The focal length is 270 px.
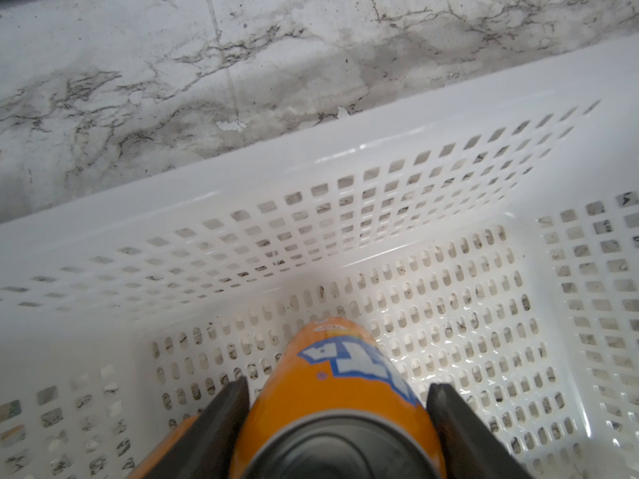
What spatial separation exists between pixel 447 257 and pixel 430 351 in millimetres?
61

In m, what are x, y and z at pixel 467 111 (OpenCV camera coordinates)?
(0.052, -0.042, 0.091)

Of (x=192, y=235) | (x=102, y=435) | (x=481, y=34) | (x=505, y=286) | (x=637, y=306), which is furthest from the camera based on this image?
(x=481, y=34)

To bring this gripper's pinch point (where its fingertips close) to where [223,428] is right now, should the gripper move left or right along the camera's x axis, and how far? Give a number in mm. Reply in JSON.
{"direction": "left", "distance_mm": 30}

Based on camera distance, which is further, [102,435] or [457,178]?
[102,435]

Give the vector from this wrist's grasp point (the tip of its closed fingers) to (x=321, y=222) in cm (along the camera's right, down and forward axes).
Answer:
(-0.5, -5.9, 2.9)

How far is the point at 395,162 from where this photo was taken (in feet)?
0.33

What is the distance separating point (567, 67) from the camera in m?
0.09

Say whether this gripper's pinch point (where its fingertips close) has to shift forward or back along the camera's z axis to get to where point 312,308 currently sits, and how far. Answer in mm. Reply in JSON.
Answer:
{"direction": "forward", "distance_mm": 88}

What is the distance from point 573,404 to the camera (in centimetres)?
17.0

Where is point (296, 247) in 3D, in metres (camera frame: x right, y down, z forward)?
(-0.011, 0.004, 0.140)

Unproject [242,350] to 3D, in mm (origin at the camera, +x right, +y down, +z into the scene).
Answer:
(-50, 69, 181)

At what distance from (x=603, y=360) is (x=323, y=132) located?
0.661ft

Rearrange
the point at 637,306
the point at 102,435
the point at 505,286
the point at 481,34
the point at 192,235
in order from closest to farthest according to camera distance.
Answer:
the point at 192,235, the point at 637,306, the point at 102,435, the point at 505,286, the point at 481,34

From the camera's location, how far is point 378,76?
0.20 m

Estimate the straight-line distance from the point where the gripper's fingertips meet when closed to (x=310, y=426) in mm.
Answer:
34

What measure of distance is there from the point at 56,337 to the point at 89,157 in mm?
124

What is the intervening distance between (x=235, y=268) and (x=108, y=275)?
1.96 inches

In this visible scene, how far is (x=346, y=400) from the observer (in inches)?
2.59

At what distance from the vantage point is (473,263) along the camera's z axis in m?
0.18

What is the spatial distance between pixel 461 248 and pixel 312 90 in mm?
153

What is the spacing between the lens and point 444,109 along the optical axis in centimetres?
9.2

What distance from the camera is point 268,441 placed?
0.207 feet

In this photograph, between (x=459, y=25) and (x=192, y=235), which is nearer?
(x=192, y=235)

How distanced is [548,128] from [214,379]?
8.63 inches

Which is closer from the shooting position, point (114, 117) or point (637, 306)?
point (637, 306)

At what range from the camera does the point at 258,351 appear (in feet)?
0.59
